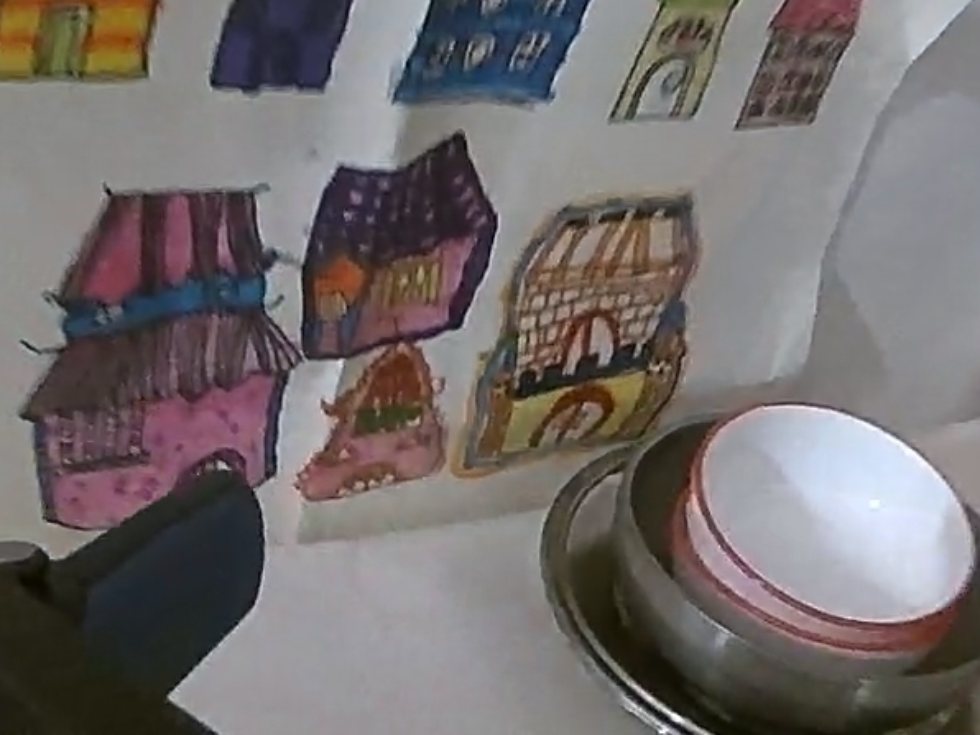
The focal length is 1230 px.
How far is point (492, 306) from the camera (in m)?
0.371
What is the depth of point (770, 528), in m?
0.332
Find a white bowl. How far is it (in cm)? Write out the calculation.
Position in the image: (811, 497)
Edge pixels: (699, 446), (962, 592)
Apparent span = sqrt((962 - 699)**2 + (592 - 446)**2) = 301 px
Physical span ~ 8.7 cm
Depth = focal length * physical span / apparent span = 1230 * 8.7 / 301 = 35.6 cm
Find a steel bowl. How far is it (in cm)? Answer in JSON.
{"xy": [757, 683], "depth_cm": 30.1}
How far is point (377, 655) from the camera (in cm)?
33.0
